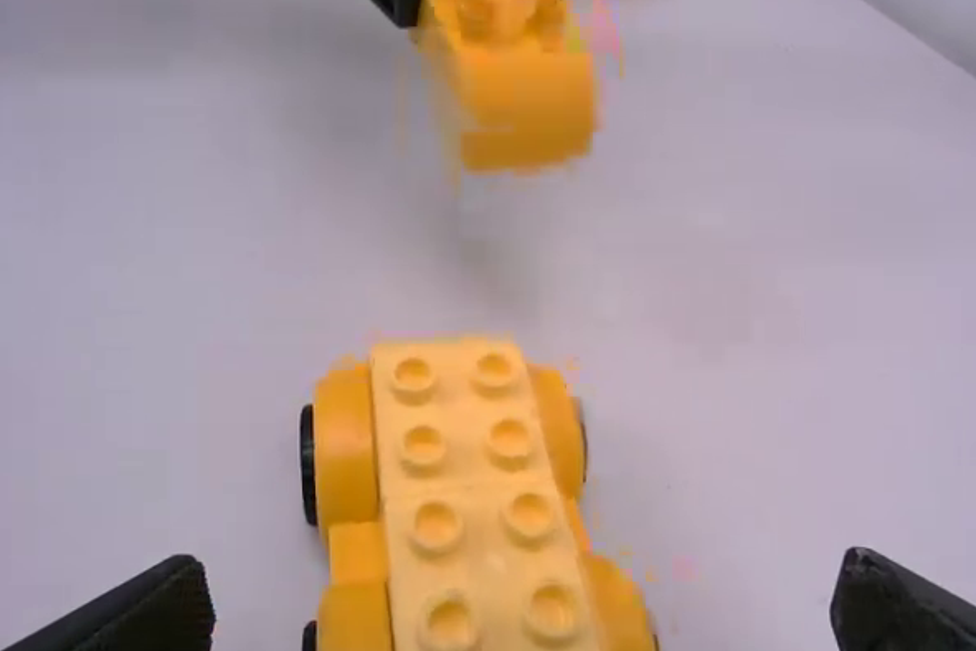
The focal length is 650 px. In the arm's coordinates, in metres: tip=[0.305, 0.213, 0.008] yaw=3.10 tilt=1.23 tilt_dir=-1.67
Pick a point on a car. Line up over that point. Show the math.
Car: at (464, 527)
Spot straight below the gripper: (512, 610)
Offset right in the image ≈ -0.008 m
Offset up in the image ≈ 0.014 m
Image right, in the arm's axes = (cos(yaw), sin(yaw)) = (cos(3.10), sin(3.10)) = (-0.999, 0.042)
Image up, in the arm's axes = (-sin(yaw), cos(yaw)) = (-0.042, -0.999)
Move = offset right × image right + offset up × image up = -0.008 × (-0.999, 0.042) + 0.014 × (-0.042, -0.999) = (0.007, -0.014) m
Target = tip + move = (0.305, 0.213) + (0.007, -0.014) = (0.312, 0.199) m
Length of the move = √(0.007² + (-0.014)²) = 0.016 m
Lined up already (within 0.02 m)? 0.016 < 0.02, so yes
